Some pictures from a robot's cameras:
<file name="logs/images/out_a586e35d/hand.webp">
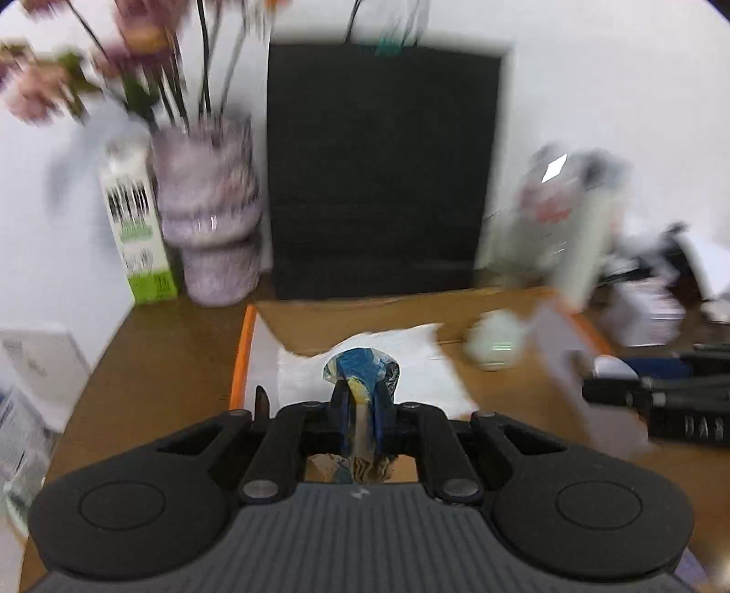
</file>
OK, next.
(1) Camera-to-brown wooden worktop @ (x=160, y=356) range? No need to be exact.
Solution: 34 cm.
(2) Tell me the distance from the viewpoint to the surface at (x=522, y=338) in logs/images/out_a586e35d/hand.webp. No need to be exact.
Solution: 33 cm.
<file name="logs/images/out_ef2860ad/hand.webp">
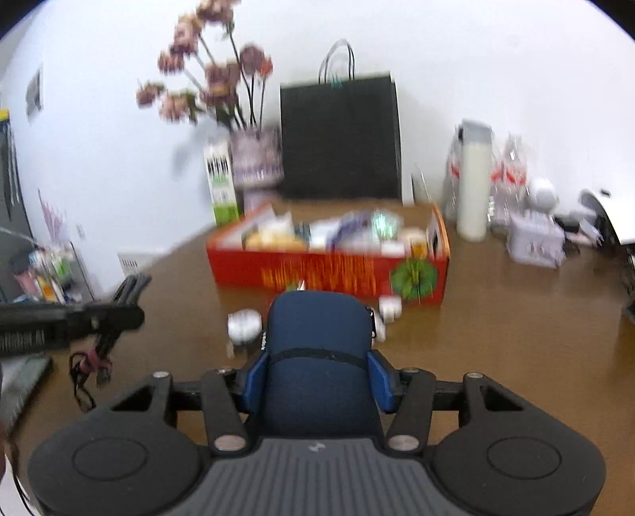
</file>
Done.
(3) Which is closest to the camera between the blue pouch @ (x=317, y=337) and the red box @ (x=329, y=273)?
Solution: The blue pouch.
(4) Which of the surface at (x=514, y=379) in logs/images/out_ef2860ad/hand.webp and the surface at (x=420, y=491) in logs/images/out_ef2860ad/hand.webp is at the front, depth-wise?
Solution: The surface at (x=420, y=491) in logs/images/out_ef2860ad/hand.webp.
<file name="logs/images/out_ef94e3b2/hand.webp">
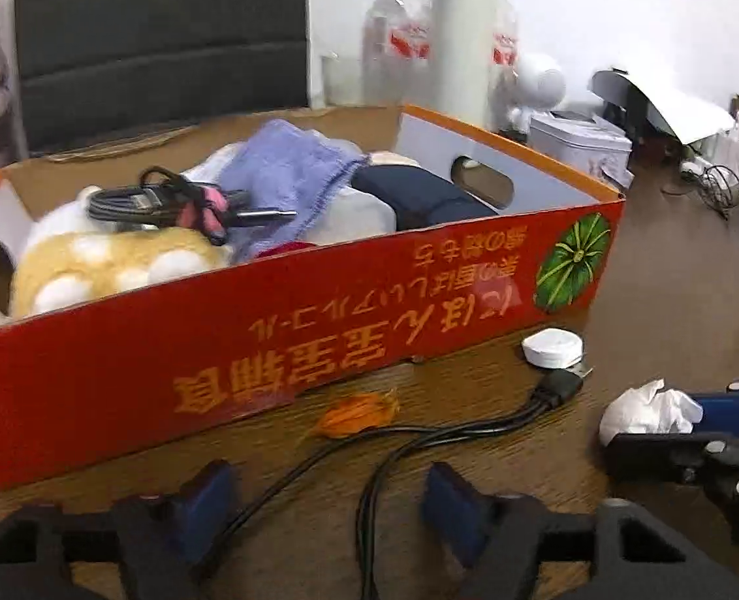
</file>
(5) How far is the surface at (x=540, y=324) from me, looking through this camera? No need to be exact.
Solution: 25 cm.
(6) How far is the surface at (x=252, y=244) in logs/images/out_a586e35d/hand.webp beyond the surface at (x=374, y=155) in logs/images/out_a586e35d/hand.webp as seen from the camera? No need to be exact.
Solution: 8 cm.
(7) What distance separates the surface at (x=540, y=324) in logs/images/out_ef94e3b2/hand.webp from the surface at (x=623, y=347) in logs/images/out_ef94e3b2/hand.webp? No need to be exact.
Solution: 5 cm.
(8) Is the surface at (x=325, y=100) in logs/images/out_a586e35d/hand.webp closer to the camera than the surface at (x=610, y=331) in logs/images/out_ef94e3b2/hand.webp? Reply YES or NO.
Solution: NO.
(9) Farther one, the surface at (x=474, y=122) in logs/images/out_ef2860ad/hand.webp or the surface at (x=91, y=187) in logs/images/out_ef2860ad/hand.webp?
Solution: The surface at (x=91, y=187) in logs/images/out_ef2860ad/hand.webp.
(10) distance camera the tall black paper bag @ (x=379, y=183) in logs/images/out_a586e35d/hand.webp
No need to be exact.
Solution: 35 cm.
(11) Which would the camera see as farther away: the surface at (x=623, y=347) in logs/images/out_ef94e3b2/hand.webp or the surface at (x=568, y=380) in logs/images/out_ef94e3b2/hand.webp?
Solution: The surface at (x=623, y=347) in logs/images/out_ef94e3b2/hand.webp.
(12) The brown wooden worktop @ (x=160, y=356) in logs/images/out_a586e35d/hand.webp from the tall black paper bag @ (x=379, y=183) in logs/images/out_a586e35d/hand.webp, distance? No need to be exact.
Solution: 32 cm.
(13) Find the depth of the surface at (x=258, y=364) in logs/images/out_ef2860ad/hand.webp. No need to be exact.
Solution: 11 cm.
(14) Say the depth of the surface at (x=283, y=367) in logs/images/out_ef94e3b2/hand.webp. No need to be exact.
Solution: 17 cm.
